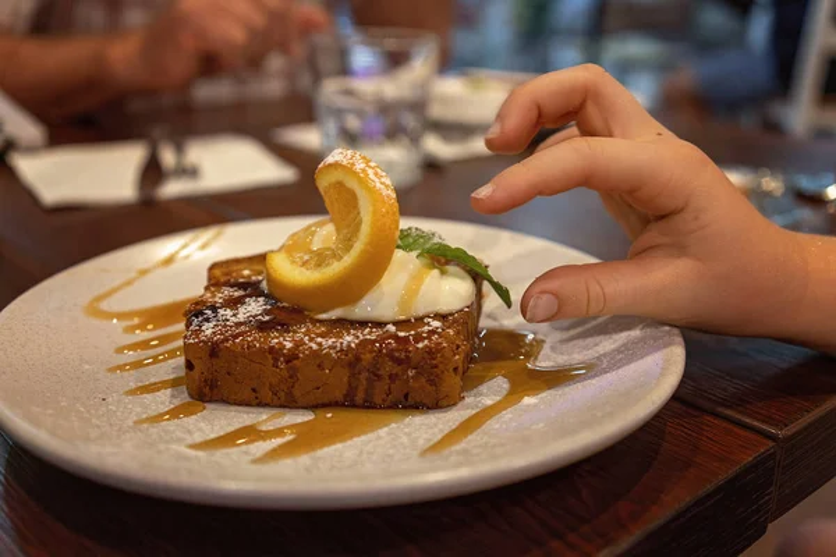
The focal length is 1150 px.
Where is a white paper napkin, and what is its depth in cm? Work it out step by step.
Position in the image: (126, 167)
Endpoints: (17, 173), (293, 167)
Span in pixels = √((293 - 17)² + (173 - 167)²) = 276 px
Actual span ≈ 16.9 cm
Distance = focal length × actual span / span in pixels = 1150 × 16.9 / 276 = 70.4 cm
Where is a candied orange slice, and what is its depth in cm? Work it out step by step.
Position in the image: (342, 247)
Endpoints: (303, 307), (378, 166)
Span in pixels = √((378 - 303)² + (307 - 166)²) = 160 px
Actual span ≈ 5.6 cm
Distance = focal length × actual span / span in pixels = 1150 × 5.6 / 160 = 40.2 cm
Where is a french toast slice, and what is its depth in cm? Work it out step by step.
Position in the image: (318, 351)
Endpoints: (184, 337), (466, 368)
Span in pixels = √((466 - 184)² + (368 - 337)²) = 284 px
Actual span ≈ 9.6 cm
Distance = focal length × actual span / span in pixels = 1150 × 9.6 / 284 = 38.9 cm
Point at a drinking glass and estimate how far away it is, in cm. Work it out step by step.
Position in the image: (376, 95)
Endpoints: (361, 28), (399, 188)
Span in pixels = √((399 - 361)² + (188 - 28)²) = 164 px
Actual span ≈ 10.8 cm
Distance = focal length × actual span / span in pixels = 1150 × 10.8 / 164 = 75.7 cm
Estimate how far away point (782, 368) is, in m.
0.427
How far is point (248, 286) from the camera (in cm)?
43.4
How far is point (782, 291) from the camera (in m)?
0.415
